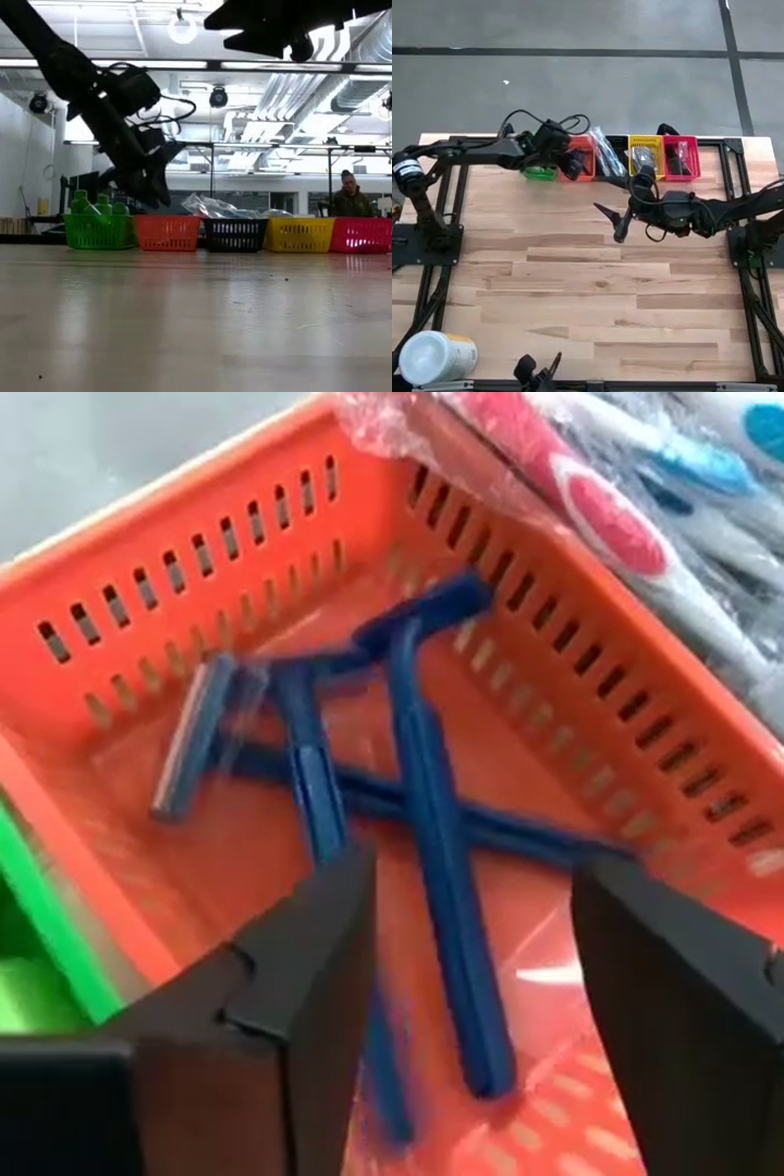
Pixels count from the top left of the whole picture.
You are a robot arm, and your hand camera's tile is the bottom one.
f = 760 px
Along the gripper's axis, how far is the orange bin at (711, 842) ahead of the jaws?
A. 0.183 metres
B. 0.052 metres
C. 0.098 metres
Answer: B. 0.052 metres
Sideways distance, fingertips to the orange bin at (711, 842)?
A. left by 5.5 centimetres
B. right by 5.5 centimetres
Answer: B. right by 5.5 centimetres
